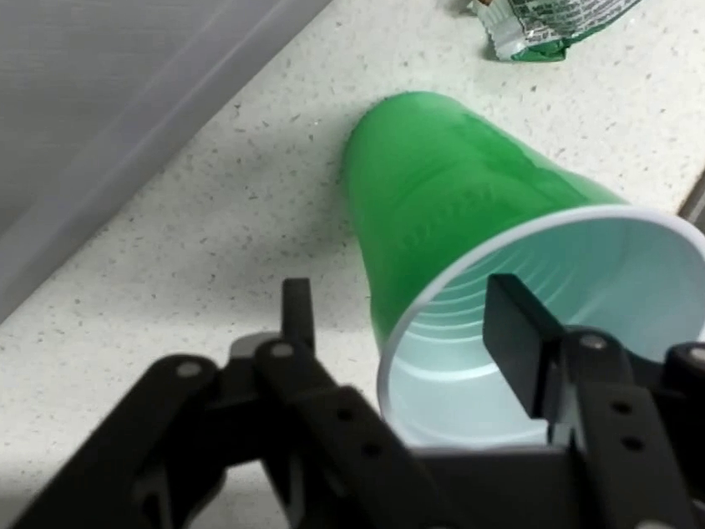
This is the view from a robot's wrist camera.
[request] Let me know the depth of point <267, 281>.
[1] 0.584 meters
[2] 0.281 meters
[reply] [2] 0.281 meters
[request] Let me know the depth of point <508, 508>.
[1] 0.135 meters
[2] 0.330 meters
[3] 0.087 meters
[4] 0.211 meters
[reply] [3] 0.087 meters
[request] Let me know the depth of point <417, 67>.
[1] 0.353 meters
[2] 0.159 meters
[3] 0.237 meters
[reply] [3] 0.237 meters
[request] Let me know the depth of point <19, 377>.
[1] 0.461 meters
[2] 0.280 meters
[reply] [2] 0.280 meters
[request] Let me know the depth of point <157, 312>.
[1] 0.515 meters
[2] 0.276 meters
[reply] [2] 0.276 meters
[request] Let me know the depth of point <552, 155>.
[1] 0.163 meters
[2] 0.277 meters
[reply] [2] 0.277 meters
